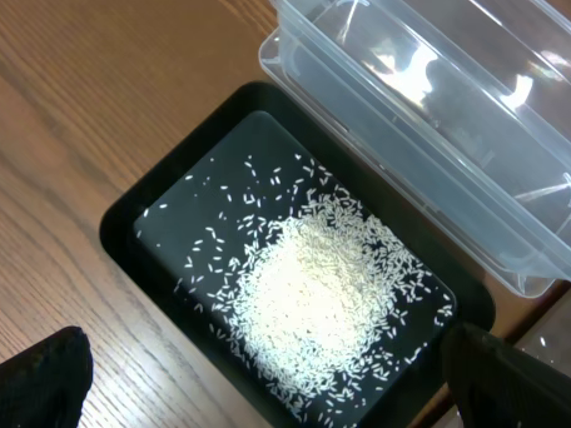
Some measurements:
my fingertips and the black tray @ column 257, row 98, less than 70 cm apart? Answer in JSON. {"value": true}
